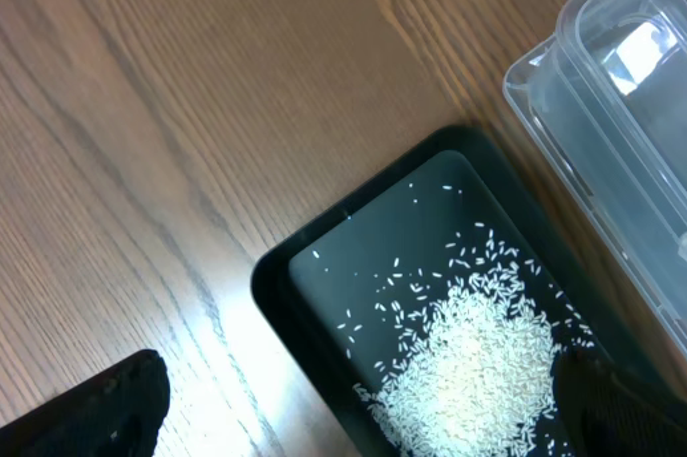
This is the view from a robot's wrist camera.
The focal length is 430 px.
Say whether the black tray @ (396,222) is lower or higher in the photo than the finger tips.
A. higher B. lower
A. higher
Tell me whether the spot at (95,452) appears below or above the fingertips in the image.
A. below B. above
A. below
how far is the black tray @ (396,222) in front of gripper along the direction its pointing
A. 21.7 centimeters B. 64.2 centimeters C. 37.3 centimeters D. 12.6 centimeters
A. 21.7 centimeters
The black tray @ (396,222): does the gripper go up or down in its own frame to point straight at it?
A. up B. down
B. down
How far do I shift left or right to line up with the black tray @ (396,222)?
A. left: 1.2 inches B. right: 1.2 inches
B. right: 1.2 inches
